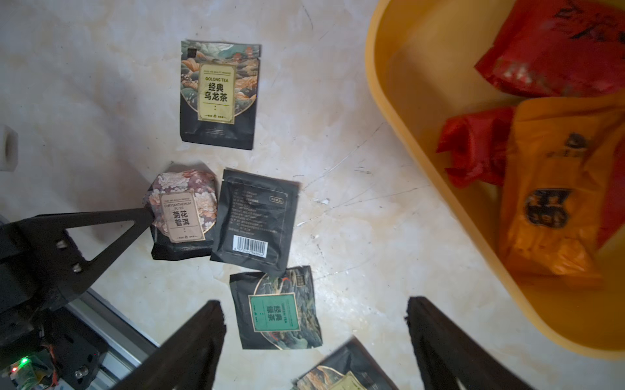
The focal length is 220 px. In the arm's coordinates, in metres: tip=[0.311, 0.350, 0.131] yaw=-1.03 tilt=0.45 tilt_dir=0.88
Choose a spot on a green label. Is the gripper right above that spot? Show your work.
Green label: pixel (274, 309)
Going straight down, the gripper lands at: (333, 243)
Error right in the picture: about -0.062 m
Error up in the picture: about -0.069 m
Picture right, in the arm's axes = (cos(yaw), sin(yaw)) = (cos(-1.03), sin(-1.03)) = (0.515, -0.857)
Picture up, in the arm's axes = (-sin(yaw), cos(yaw)) = (0.857, 0.515)
Move = error right * picture right + error up * picture up = -0.062 * (0.515, -0.857) + (-0.069) * (0.857, 0.515) = (-0.091, 0.018) m
Target = tip + move = (0.311, 0.350) + (-0.091, 0.018) = (0.220, 0.368) m
Distance to move = sqrt((-0.091)^2 + 0.018^2) = 0.093 m
Lined up (within 0.02 m)? 0.093 >= 0.02, so no
